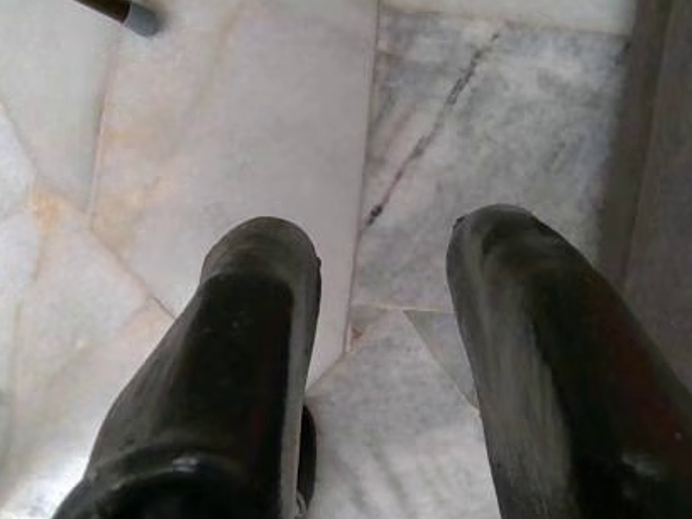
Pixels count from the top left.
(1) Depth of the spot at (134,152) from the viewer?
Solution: 67.3 centimeters
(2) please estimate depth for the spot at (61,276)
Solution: 66.2 centimeters
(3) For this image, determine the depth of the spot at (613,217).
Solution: 68.9 centimeters
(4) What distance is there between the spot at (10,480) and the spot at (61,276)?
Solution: 20.1 centimeters
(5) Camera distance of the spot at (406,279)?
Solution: 67.6 centimeters
